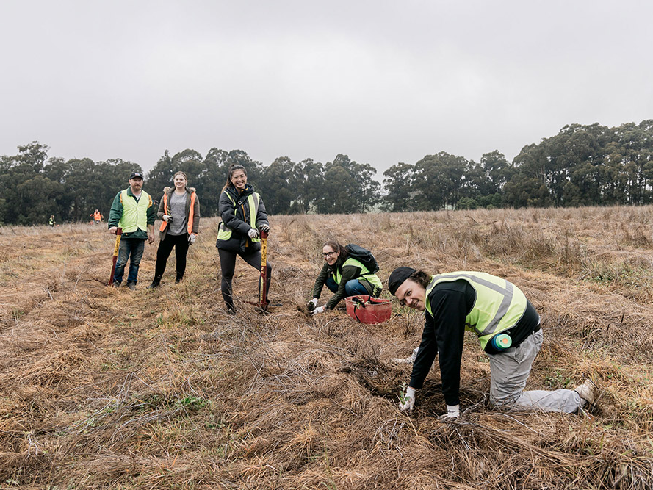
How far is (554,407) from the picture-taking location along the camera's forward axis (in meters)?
2.30

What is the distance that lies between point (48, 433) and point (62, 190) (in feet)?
138

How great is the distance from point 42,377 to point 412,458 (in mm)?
2859

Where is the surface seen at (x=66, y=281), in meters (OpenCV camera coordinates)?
(-3.99, 0.56, 5.69)

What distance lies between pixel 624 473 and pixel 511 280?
4.37 m

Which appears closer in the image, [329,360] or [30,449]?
[30,449]

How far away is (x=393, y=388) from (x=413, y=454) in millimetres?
726

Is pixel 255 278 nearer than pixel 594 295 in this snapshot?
No

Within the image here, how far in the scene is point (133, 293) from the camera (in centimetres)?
555

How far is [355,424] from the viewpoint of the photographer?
7.23ft

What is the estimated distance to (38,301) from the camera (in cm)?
481

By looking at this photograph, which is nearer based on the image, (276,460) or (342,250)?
(276,460)

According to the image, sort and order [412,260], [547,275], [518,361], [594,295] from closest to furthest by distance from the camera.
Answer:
1. [518,361]
2. [594,295]
3. [547,275]
4. [412,260]

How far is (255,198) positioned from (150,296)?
2326mm

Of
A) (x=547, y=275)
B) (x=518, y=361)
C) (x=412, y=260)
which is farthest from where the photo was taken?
(x=412, y=260)

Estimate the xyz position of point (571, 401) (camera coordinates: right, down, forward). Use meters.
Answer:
(1.59, 1.02, 2.31)

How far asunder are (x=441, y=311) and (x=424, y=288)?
23cm

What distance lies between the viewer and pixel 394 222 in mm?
13939

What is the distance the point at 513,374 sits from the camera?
2.32 m

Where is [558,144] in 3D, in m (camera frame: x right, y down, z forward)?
(23.51, -10.19, 36.04)

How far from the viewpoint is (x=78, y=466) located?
1.97 metres

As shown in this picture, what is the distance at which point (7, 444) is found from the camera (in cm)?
217

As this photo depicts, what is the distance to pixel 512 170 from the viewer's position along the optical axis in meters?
44.1
